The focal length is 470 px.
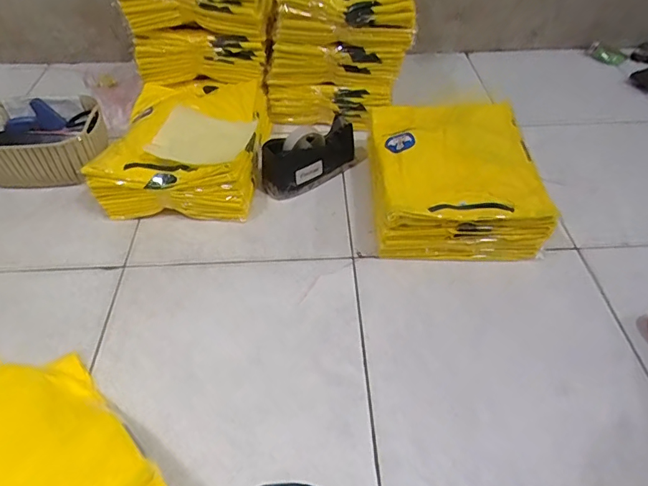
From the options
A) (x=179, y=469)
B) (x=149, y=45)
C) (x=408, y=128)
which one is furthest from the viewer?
(x=149, y=45)

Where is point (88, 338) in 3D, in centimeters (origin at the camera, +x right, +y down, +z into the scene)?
(-35.6, 14.5, 70.4)

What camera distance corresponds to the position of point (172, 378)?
65.8 cm

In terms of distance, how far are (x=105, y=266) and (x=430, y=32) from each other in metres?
1.009

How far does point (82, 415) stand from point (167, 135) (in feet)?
1.648

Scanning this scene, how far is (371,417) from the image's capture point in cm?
61.6

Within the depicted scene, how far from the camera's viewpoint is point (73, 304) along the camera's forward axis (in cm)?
74.2

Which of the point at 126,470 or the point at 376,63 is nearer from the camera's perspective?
the point at 126,470

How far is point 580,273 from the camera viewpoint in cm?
77.8

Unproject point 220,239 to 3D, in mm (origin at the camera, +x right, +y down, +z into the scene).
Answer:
(-186, -6, 834)

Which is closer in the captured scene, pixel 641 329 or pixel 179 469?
pixel 179 469

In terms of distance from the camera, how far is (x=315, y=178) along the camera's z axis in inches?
36.00

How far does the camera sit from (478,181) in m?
0.767

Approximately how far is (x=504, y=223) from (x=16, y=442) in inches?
28.38

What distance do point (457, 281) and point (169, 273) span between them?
1.599ft

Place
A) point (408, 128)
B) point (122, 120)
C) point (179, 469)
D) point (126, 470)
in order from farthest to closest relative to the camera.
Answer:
1. point (122, 120)
2. point (408, 128)
3. point (179, 469)
4. point (126, 470)

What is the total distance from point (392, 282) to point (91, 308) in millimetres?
484

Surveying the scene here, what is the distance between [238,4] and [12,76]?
744 mm

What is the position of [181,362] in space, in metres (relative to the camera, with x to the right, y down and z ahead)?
(-0.206, 0.173, 0.673)

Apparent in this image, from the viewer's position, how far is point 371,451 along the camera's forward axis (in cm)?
59.0

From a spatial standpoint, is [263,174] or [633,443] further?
[263,174]

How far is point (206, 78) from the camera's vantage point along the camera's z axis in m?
1.034

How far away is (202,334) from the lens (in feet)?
2.295
